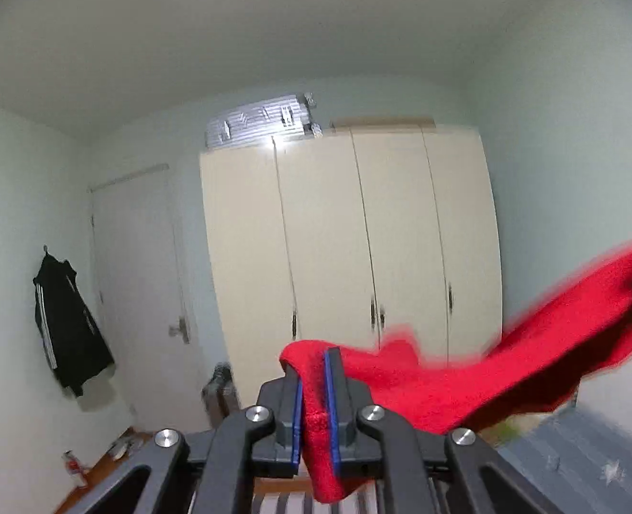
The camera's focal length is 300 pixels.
**Does the gap between the lens and the point at (386, 161) exceed 2.7 m? Format: JSON**
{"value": false}

**camera to the point at (350, 314) distance pls
Report lengths in meters. Format: JSON**
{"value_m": 1.46}

**how far is it the point at (113, 136) to the point at (287, 322)
Report lengths in meters. Format: JSON**
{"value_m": 2.21}

